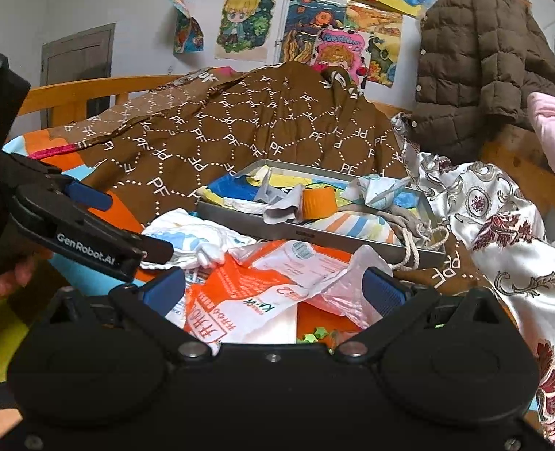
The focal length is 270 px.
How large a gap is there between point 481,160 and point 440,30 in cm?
44.1

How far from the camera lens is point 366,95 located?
39.22 inches

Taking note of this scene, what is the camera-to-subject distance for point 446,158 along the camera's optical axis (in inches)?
24.31

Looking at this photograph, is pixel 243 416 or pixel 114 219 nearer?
pixel 243 416

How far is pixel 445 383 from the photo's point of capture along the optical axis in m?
0.04

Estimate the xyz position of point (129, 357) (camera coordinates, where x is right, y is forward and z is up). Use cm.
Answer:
(-3.4, 5.1, -3.1)

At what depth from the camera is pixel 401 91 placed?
95.8 cm

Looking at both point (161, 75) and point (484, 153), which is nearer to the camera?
point (484, 153)

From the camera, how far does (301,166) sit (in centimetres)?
51.3

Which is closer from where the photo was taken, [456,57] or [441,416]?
[441,416]

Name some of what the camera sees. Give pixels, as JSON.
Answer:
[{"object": "crumpled orange-and-white plastic bag", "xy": [248, 295]}]

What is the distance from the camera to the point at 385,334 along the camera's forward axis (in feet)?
0.21

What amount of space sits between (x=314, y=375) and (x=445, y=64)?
882 mm

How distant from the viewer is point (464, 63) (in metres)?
0.53

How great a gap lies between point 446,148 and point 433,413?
2.502 feet

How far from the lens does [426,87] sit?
676 mm

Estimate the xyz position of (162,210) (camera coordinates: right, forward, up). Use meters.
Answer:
(-0.156, 0.347, 0.020)

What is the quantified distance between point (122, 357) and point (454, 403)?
0.07 meters
